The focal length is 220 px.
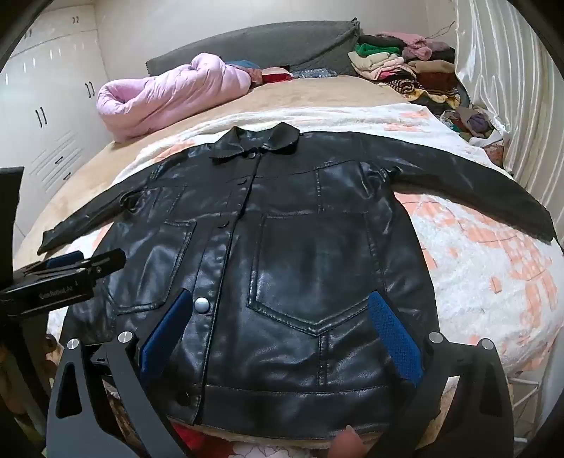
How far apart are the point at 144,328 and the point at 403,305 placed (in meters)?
0.187

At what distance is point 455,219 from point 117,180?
78.1 centimetres

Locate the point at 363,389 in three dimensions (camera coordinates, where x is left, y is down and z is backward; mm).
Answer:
(-63, 120, -121)

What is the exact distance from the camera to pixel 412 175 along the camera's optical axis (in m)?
0.259

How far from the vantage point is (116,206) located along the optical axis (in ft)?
1.116

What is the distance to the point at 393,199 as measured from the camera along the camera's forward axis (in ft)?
0.797

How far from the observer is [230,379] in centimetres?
14.7

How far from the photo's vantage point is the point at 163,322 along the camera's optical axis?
0.253 ft

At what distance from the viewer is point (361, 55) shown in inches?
48.95

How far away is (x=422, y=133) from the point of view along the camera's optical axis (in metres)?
0.435

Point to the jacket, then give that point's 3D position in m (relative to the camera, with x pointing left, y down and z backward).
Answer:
(282, 247), at (-0.002, 0.017, -0.229)

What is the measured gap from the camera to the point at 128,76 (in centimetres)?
154.6

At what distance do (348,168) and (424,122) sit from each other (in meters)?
0.464

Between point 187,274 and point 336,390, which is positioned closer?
point 336,390

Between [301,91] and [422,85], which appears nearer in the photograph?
[301,91]

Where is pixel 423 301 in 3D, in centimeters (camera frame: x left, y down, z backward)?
(-12.4, 6.2, -15.1)

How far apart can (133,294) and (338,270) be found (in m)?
0.233

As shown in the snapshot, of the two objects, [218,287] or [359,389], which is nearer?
[359,389]
